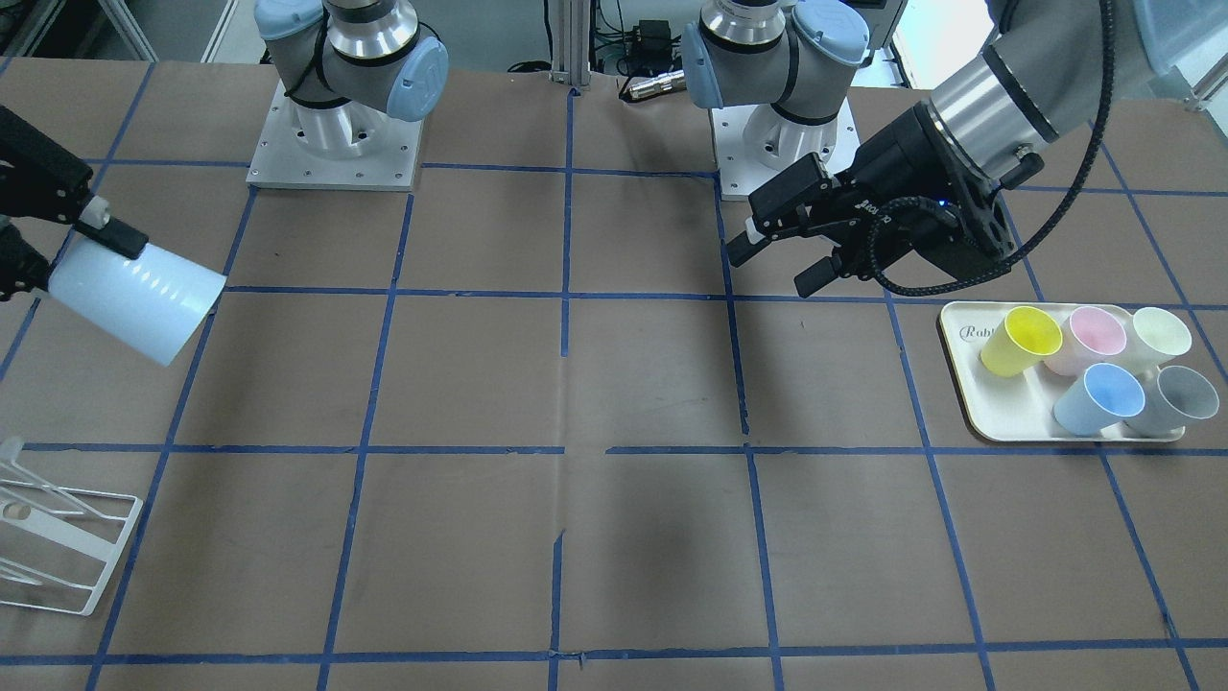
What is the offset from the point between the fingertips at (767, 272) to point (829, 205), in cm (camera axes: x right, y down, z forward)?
2.7, -3.9, -7.8
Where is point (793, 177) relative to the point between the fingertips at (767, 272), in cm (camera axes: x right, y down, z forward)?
-0.2, -5.7, -9.0
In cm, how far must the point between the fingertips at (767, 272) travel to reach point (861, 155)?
12.7
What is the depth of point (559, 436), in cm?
85.9
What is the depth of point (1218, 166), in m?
1.16
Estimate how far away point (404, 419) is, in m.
0.86
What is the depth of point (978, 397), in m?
0.91
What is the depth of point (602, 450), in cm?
85.5
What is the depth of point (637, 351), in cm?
93.0
